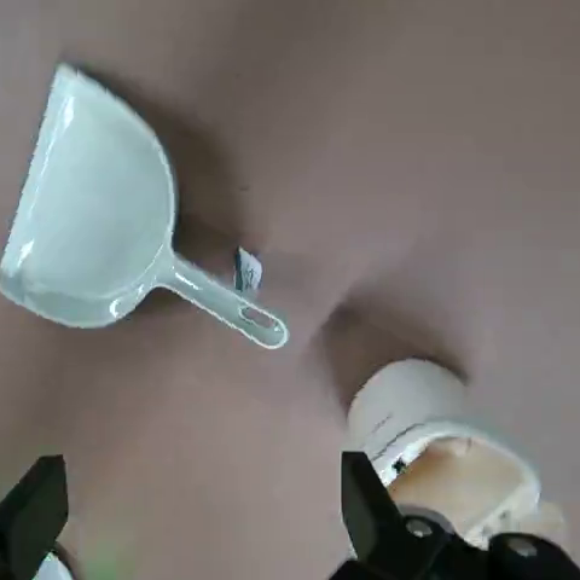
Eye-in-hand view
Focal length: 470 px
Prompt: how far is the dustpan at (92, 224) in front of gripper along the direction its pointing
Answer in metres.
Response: Approximately 0.330 meters

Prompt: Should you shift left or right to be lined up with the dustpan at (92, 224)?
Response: Left

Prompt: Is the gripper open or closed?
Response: The gripper is open, with a wide gap between its black fingers.

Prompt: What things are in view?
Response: A dustpan, a white rounded container-like object, a small tag, and black gripper fingers.

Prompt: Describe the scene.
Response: A pale dustpan with a slotted handle lies on a plain brownish-pink surface, with a small printed tag near its handle. At the lower right is a white, rounded object with a beige interior. Black gripper parts reach in from the bottom edge, and soft shadows fall around the objects.

